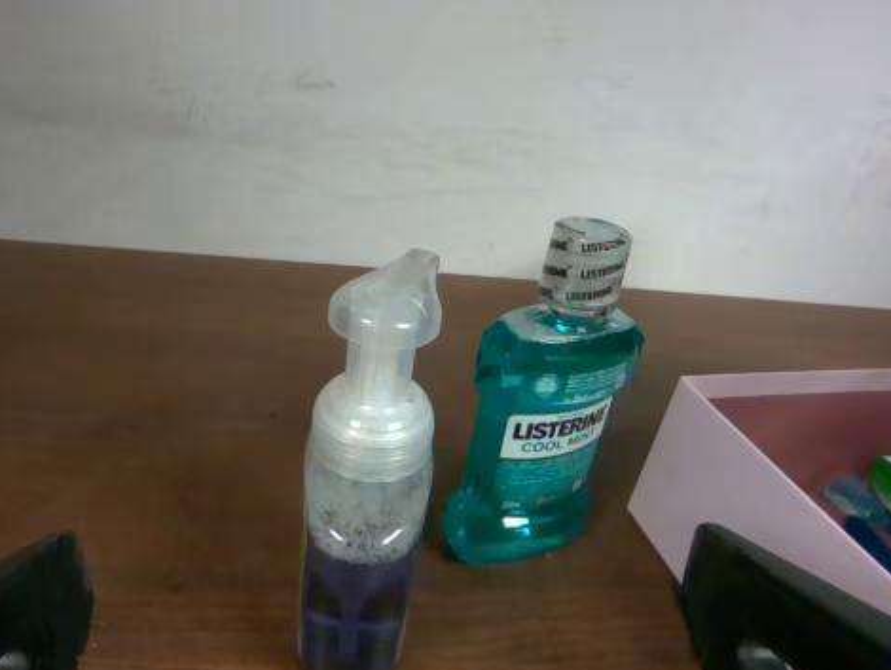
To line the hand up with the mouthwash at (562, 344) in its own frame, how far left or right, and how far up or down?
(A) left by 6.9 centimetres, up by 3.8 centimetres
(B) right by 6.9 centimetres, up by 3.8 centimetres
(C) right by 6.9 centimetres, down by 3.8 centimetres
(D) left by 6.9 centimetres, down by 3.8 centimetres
(C) right by 6.9 centimetres, down by 3.8 centimetres
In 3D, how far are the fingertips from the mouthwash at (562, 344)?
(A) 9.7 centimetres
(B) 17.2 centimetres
(B) 17.2 centimetres
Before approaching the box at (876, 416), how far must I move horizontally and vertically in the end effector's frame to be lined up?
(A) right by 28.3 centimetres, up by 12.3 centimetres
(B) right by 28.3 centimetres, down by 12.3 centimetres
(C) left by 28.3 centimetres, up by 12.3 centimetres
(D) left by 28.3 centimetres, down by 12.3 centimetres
(B) right by 28.3 centimetres, down by 12.3 centimetres
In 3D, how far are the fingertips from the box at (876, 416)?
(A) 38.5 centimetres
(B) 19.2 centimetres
(A) 38.5 centimetres
